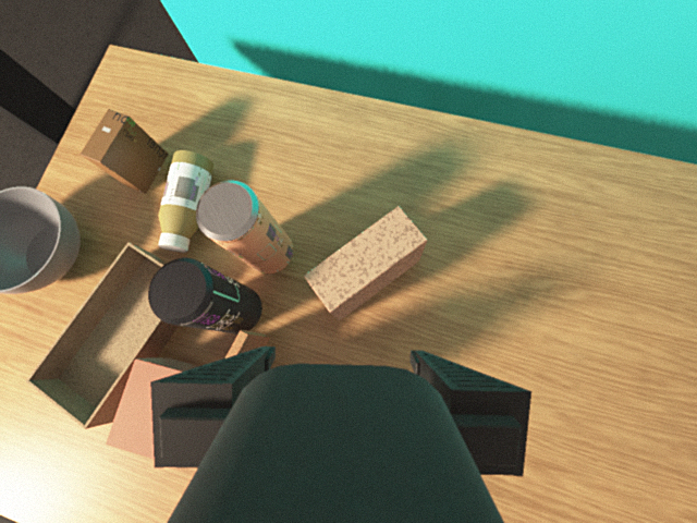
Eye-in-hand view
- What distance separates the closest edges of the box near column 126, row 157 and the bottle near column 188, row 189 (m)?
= 0.030
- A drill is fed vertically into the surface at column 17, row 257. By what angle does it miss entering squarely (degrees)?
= 42
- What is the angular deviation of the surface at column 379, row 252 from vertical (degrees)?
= 90
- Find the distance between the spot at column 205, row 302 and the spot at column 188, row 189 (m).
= 0.182
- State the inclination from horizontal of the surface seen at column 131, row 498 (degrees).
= 0
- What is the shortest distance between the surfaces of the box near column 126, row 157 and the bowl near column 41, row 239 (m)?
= 0.059
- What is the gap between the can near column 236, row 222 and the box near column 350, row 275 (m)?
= 0.045
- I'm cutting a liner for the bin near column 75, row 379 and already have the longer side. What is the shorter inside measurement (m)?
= 0.079
